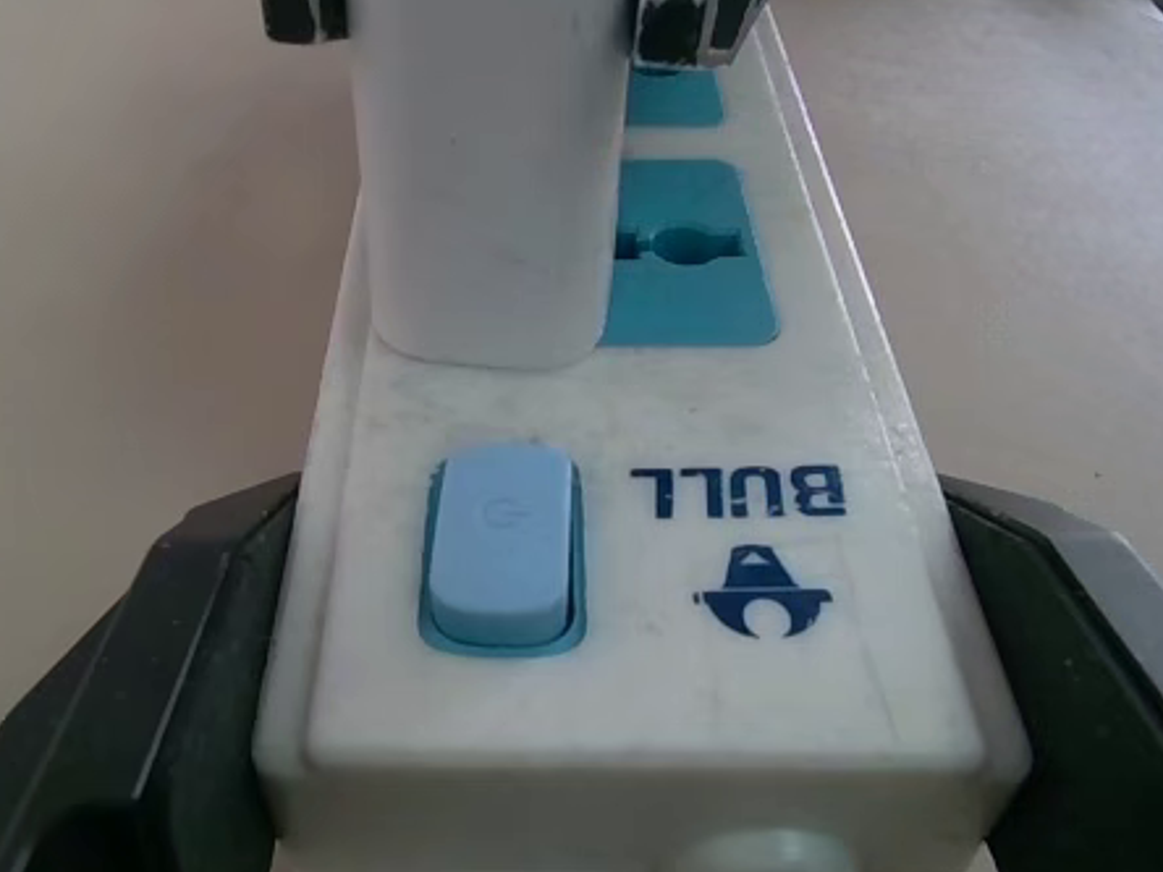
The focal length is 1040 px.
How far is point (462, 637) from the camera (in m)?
0.079
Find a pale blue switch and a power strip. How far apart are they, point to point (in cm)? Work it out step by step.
Pale blue switch: pixel (498, 569), depth ≈ 8.0 cm
Power strip: pixel (774, 713), depth ≈ 7.6 cm
Gap across the image ≈ 2.3 cm
Depth gap = 8.0 − 7.6 = 0.4 cm
Distance = √(gap across the image² + depth gap²) = √(2.3² + 0.4²) = 2.3 cm
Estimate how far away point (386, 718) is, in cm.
7.4
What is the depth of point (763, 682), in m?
0.078
